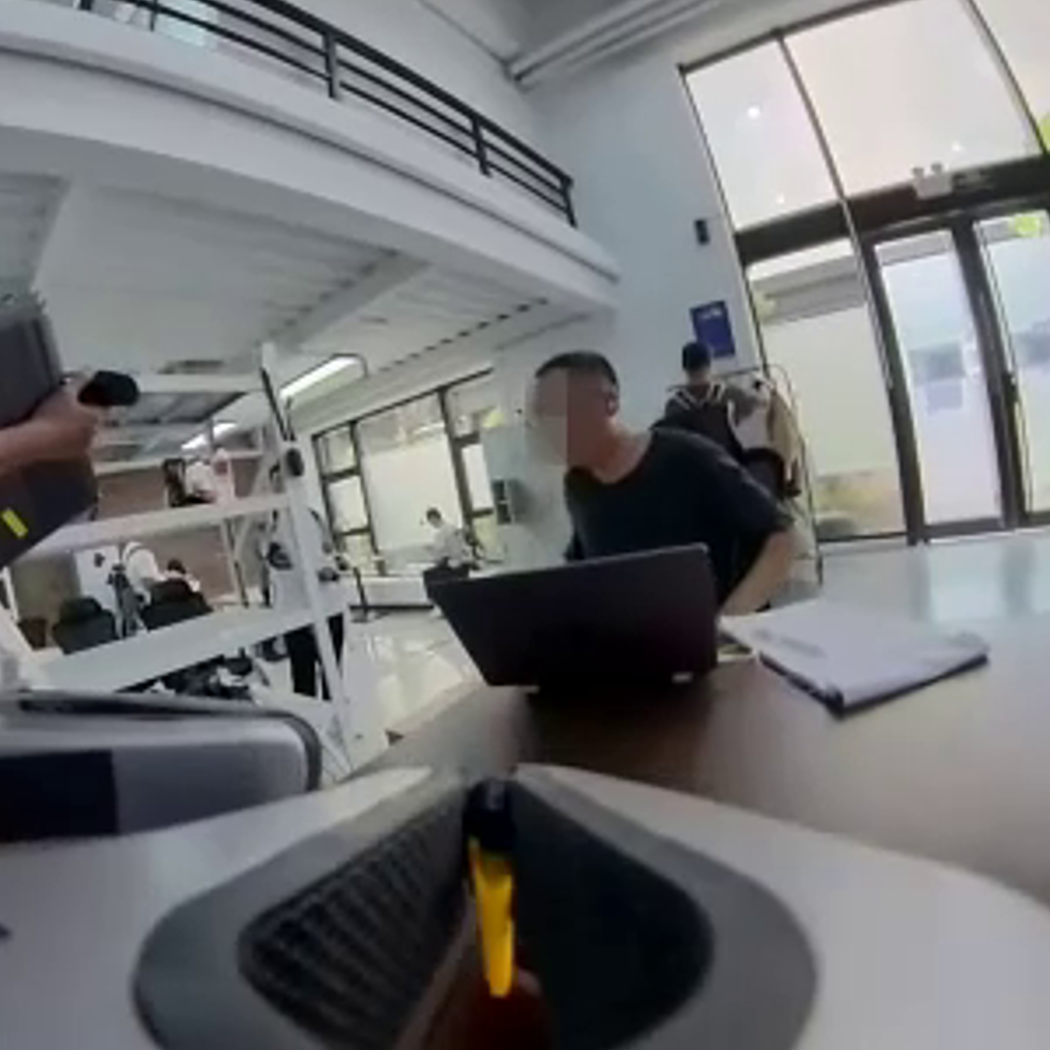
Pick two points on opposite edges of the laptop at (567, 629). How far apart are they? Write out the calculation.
True size ~ 28.8 cm
Edges: (464, 644), (717, 609)
Size in pixels = sqrt((717 - 464)**2 + (644 - 609)**2) = 255 px
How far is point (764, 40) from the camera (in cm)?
324.2
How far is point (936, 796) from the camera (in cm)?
29.8
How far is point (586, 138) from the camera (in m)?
3.902
